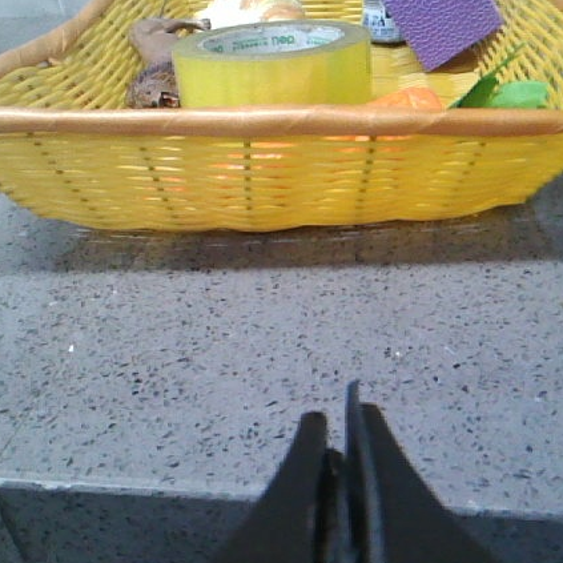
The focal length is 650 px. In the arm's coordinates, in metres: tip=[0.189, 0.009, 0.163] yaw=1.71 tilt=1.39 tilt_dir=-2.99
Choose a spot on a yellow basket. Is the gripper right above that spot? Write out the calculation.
Yellow basket: at (33, 119)
Going straight down, the gripper lands: below the image
Gap right in the image ~ -0.111 m
Gap up in the image ~ 0.153 m
Image right, in the arm's axes = (cos(yaw), sin(yaw)) = (cos(1.71), sin(1.71)) = (-0.139, 0.990)
Image up, in the arm's axes = (-sin(yaw), cos(yaw)) = (-0.990, -0.139)
Move = gap right * image right + gap up * image up = -0.111 * (-0.139, 0.990) + 0.153 * (-0.990, -0.139) = (-0.136, -0.131) m
Goal = tip + move = (0.189, 0.009) + (-0.136, -0.131) = (0.053, -0.122) m
Length of the move = sqrt((-0.136)**2 + (-0.131)**2) = 0.189 m
Lined up (within 0.02 m)? 0.189 >= 0.02, so no
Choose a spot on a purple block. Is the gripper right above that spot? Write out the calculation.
Purple block: at (442, 15)
Going straight down, the gripper lands: below the image
Gap right in the image ~ 0.070 m
Gap up in the image ~ 0.375 m
Image right, in the arm's axes = (cos(yaw), sin(yaw)) = (cos(1.71), sin(1.71)) = (-0.139, 0.990)
Image up, in the arm's axes = (-sin(yaw), cos(yaw)) = (-0.990, -0.139)
Move = gap right * image right + gap up * image up = 0.070 * (-0.139, 0.990) + 0.375 * (-0.990, -0.139) = (-0.381, 0.017) m
Goal = tip + move = (0.189, 0.009) + (-0.381, 0.017) = (-0.192, 0.026) m
Length of the move = sqrt((-0.381)**2 + 0.017**2) = 0.381 m
Lined up (within 0.02 m)? 0.381 >= 0.02, so no
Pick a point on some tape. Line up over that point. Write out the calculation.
Tape: at (282, 61)
Going straight down, the gripper lands: below the image
Gap right in the image ~ -0.025 m
Gap up in the image ~ 0.237 m
Image right, in the arm's axes = (cos(yaw), sin(yaw)) = (cos(1.71), sin(1.71)) = (-0.139, 0.990)
Image up, in the arm's axes = (-sin(yaw), cos(yaw)) = (-0.990, -0.139)
Move = gap right * image right + gap up * image up = -0.025 * (-0.139, 0.990) + 0.237 * (-0.990, -0.139) = (-0.231, -0.058) m
Goal = tip + move = (0.189, 0.009) + (-0.231, -0.058) = (-0.042, -0.049) m
Length of the move = sqrt((-0.231)**2 + (-0.058)**2) = 0.238 m
Lined up before moving (within 0.02 m)? 0.238 >= 0.02, so no
